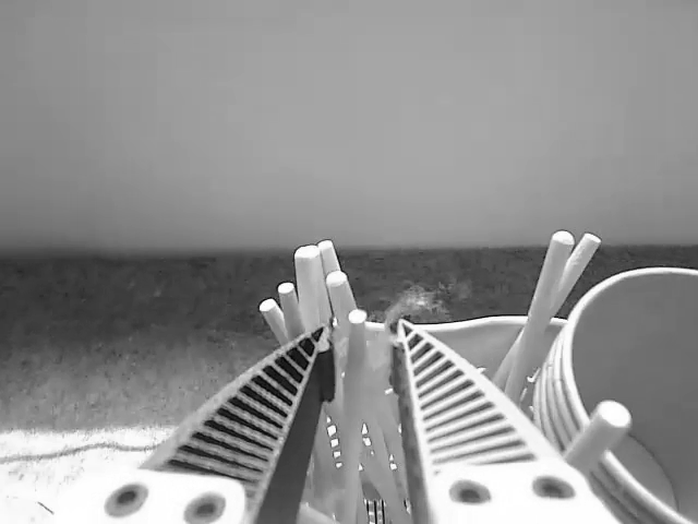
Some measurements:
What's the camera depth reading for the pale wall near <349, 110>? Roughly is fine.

0.31 m

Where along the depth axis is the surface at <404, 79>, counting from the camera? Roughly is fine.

0.30 m

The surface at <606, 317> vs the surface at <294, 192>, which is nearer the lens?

The surface at <606, 317>

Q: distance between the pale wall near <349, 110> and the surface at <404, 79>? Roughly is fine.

0.04 m

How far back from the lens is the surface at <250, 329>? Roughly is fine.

0.33 m

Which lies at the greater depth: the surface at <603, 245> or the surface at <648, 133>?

The surface at <603, 245>

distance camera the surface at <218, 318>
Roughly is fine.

0.33 m

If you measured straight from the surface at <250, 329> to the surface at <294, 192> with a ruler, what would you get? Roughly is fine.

0.10 m

